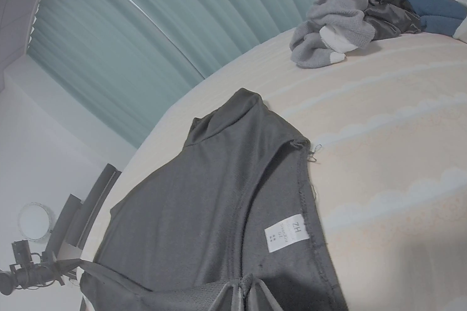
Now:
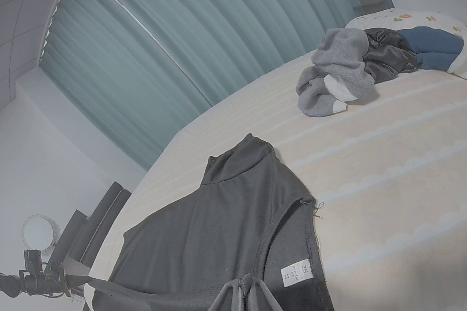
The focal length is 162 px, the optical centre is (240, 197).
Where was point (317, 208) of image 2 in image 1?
[312, 153]
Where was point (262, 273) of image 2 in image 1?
[242, 234]
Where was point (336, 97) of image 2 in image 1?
[333, 48]
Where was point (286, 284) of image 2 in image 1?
[271, 249]
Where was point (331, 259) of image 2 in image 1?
[333, 214]
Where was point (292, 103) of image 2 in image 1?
[286, 60]
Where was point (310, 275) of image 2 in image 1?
[304, 235]
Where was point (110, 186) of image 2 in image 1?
[103, 168]
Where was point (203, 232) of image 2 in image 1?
[180, 194]
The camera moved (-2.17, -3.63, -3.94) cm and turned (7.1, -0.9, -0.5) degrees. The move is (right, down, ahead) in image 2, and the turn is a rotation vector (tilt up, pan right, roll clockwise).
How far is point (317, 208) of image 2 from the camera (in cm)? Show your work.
Same point in image 1: (312, 153)
Lens distortion: too large to triangulate
Depth by eye ≈ 18.2 cm
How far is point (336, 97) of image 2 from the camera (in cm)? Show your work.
Same point in image 1: (333, 48)
Lens distortion: too large to triangulate
Depth by eye ≈ 26.8 cm
